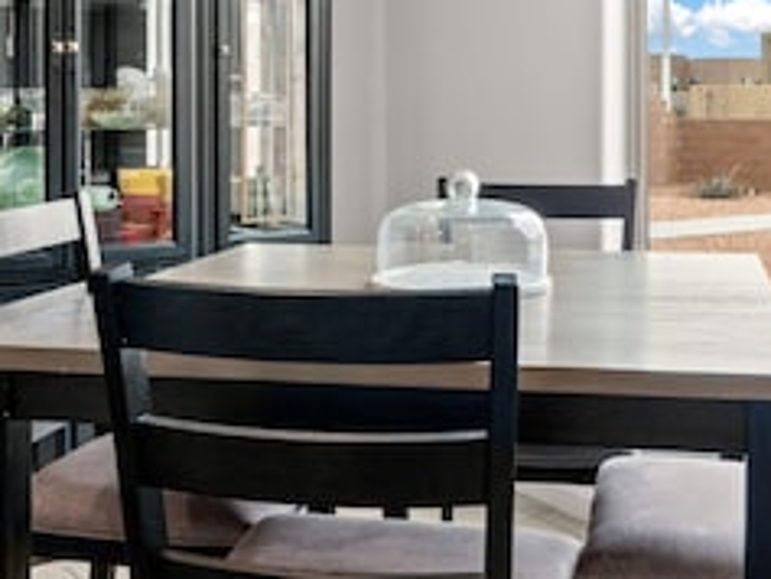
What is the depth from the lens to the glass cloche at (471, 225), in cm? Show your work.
Edges: (376, 233), (548, 233)
Real span parallel to the image plane: about 29.6 cm
Span in pixels = 548 - 376 = 172 px
Focal length: about 1240 px
Distance = focal length * real span / span in pixels = 1240 * 29.6 / 172 = 213.4 cm
